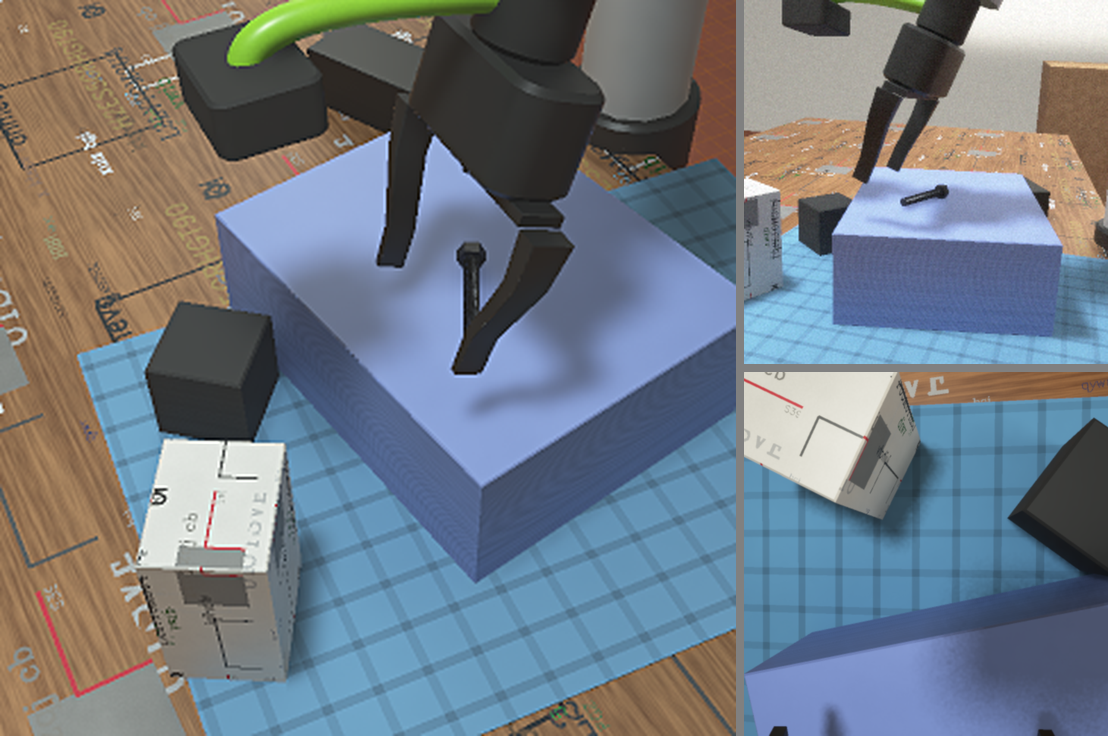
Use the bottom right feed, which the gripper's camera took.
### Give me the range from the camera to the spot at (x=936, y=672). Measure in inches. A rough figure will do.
Roughly 6 in

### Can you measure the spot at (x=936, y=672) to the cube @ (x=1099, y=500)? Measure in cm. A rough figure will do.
Roughly 10 cm

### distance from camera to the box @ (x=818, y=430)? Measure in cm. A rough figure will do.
Roughly 14 cm

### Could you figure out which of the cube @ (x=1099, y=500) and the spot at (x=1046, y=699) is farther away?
The cube @ (x=1099, y=500)

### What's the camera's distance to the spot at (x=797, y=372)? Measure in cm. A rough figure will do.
Roughly 14 cm

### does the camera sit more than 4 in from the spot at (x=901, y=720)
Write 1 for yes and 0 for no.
1

